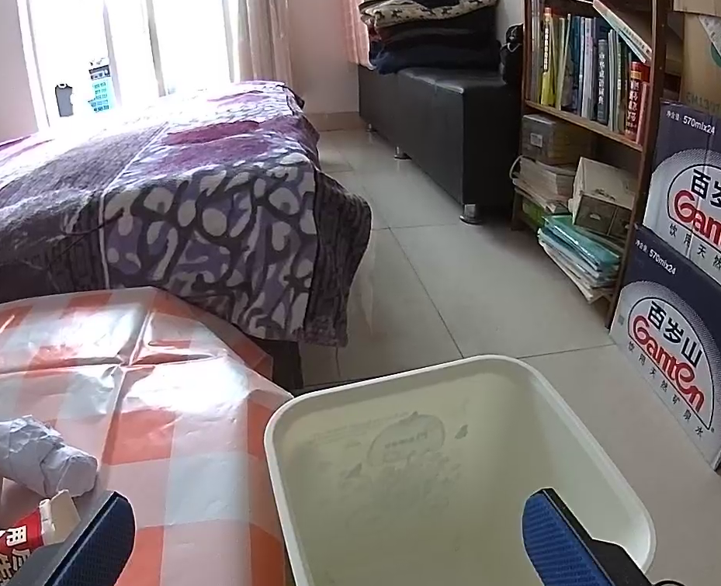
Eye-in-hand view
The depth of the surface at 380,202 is 57.8 in.
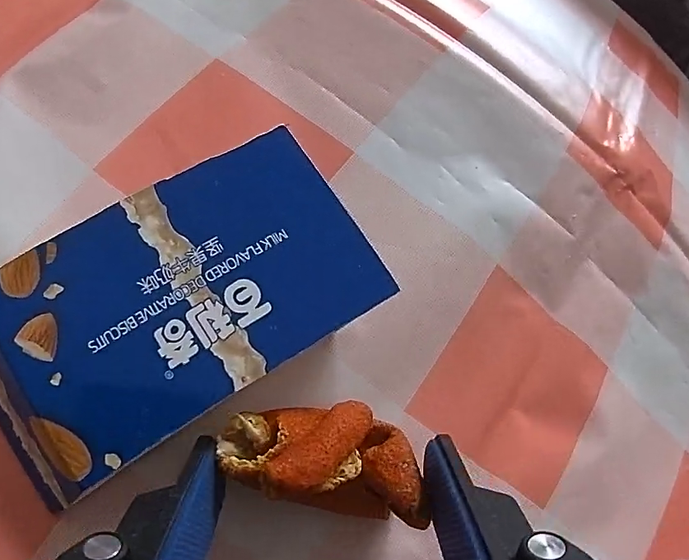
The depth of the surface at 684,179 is 8.0 in.
